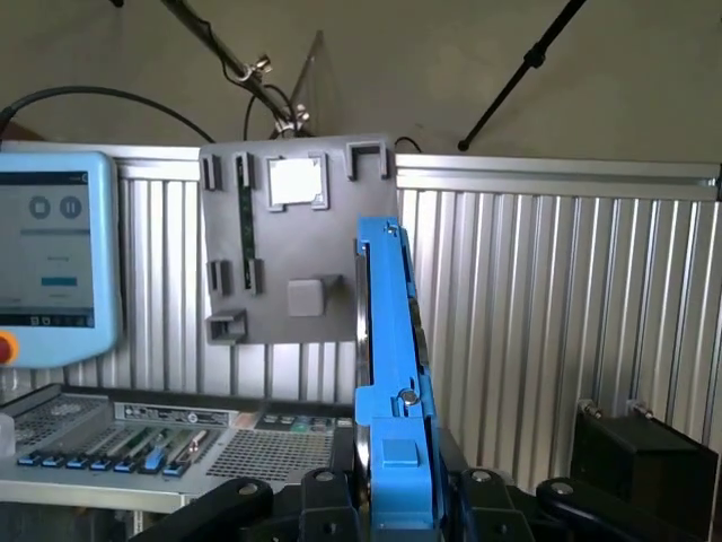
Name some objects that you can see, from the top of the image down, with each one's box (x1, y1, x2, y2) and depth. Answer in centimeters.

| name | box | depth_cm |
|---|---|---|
| black tripod leg | [458, 0, 587, 151] | 80.8 |
| gray square block | [200, 136, 397, 344] | 46.9 |
| light blue tablet | [0, 152, 121, 368] | 46.2 |
| black box | [571, 413, 717, 540] | 38.0 |

